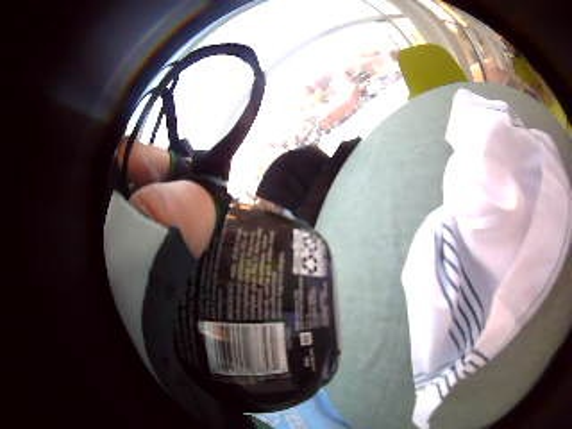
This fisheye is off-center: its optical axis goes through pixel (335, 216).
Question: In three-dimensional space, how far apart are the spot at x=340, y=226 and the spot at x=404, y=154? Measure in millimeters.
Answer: 184 millimeters

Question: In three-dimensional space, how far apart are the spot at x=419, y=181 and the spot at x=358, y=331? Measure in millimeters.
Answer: 241 millimeters

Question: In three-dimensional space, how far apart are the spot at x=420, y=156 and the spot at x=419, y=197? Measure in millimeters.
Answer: 77 millimeters

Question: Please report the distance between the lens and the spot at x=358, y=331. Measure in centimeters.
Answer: 17.1 centimeters

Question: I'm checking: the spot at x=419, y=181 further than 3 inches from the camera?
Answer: yes

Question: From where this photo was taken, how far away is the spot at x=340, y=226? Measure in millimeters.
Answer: 290 millimeters

